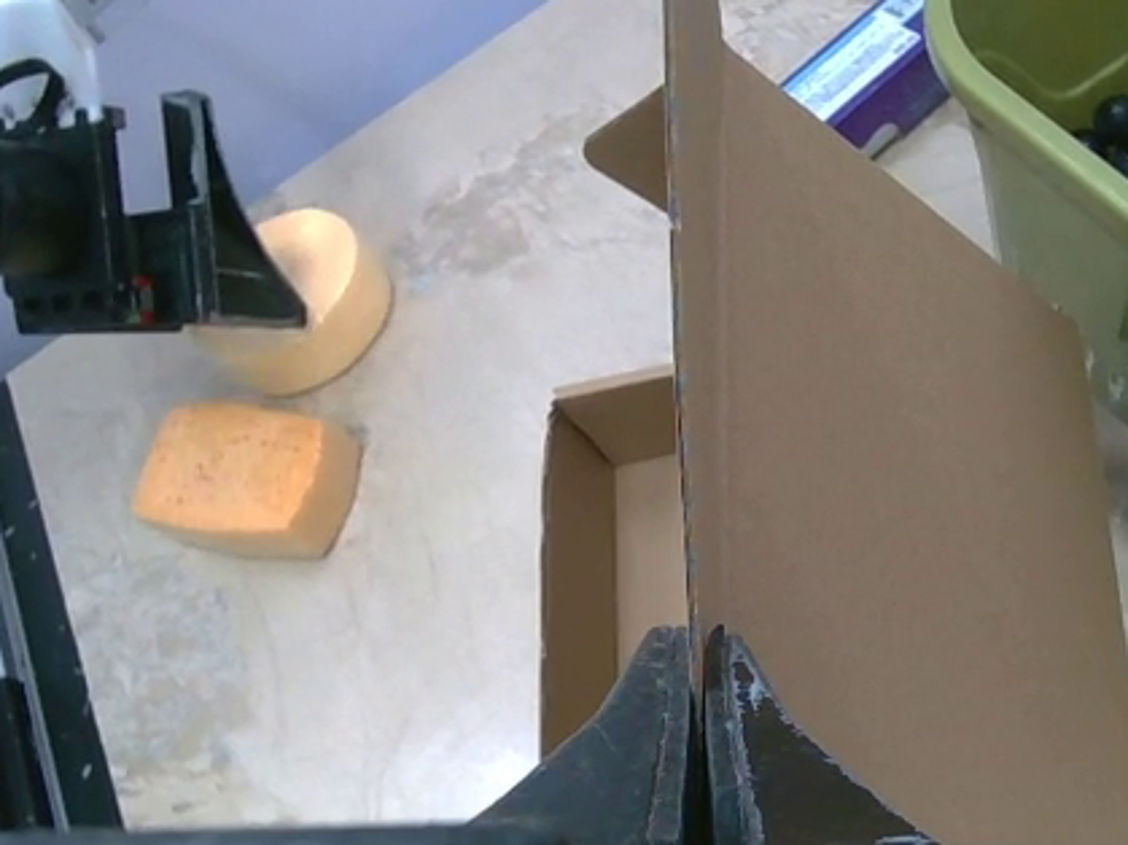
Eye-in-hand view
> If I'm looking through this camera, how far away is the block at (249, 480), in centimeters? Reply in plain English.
Around 52.0 cm.
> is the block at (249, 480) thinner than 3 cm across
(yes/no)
no
